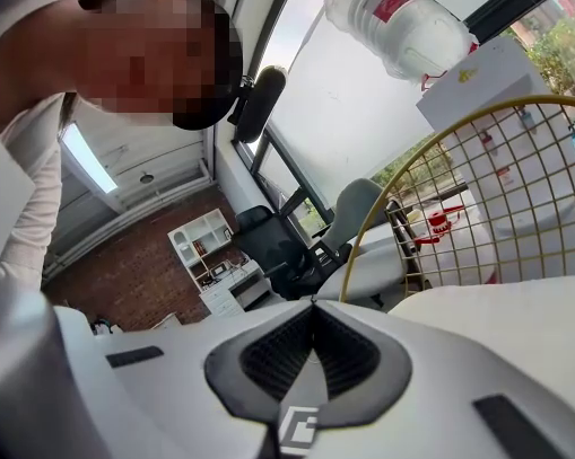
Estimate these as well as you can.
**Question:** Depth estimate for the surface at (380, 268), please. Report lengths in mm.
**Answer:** 556 mm.

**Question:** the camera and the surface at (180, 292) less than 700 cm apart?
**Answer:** Yep.

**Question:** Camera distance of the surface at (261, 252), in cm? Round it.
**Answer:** 132 cm.

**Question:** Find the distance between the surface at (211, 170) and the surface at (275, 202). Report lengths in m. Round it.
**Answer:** 1.65 m.

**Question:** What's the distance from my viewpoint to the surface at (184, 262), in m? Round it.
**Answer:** 2.63 m.

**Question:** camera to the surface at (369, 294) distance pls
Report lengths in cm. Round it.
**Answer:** 49 cm.

